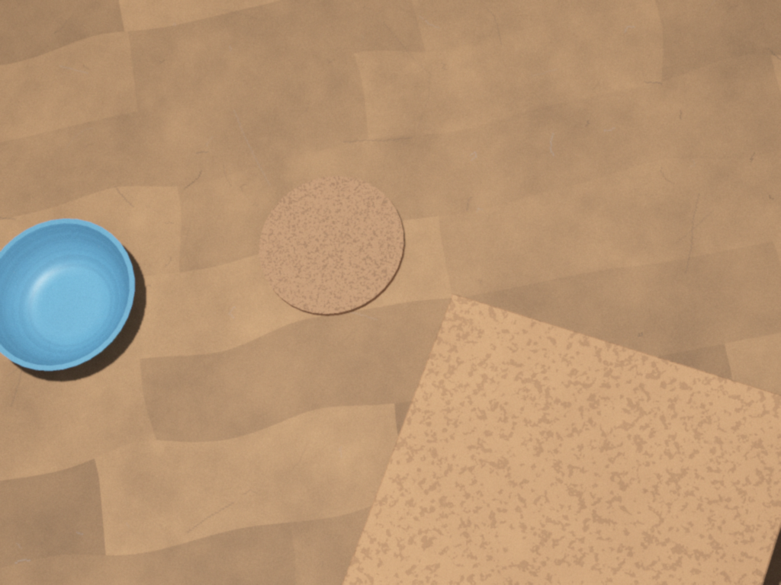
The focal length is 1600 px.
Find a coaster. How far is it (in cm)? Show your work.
Location: (332, 245)
Opposite edges: (271, 286), (393, 205)
Apparent size = sqrt((393 - 271)^2 + (286 - 205)^2) = 146 px
Actual size ≈ 8.5 cm
Distance = focal length * actual size / apparent size = 1600 * 8.5 / 146 = 93.2 cm
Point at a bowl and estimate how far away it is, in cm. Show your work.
Location: (62, 294)
Opposite edges: (67, 218), (67, 367)
Apparent size = 367 - 218 = 149 px
Actual size ≈ 8.9 cm
Distance = focal length * actual size / apparent size = 1600 * 8.9 / 149 = 95.6 cm
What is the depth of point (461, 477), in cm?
84.4
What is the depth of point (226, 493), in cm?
89.5
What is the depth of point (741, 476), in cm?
82.0
